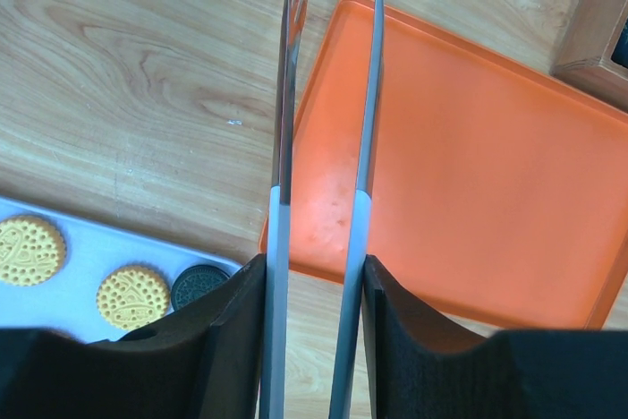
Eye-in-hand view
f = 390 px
In this picture, the orange tray at pixel (523, 174) is positioned, with respect to the golden cookie at pixel (133, 293), to the right.
The way the orange tray at pixel (523, 174) must go, vertically in the frame, to land at the golden cookie at pixel (133, 293) is down.
